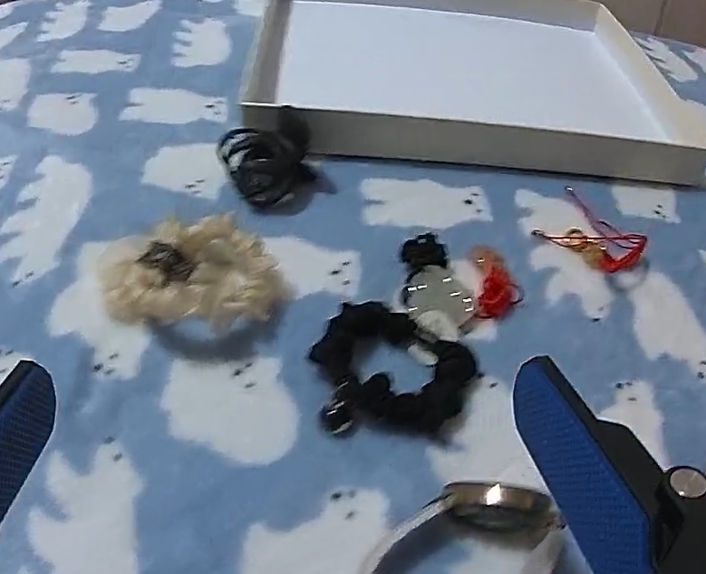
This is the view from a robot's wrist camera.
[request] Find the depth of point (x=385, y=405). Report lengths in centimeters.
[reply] around 22.1 centimeters
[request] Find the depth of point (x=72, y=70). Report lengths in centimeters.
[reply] around 37.7 centimeters
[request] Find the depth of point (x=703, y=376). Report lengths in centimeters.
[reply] around 25.6 centimeters
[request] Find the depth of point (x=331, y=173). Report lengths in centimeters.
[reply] around 32.9 centimeters
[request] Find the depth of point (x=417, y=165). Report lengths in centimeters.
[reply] around 33.9 centimeters
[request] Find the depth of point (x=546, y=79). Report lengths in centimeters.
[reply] around 42.4 centimeters
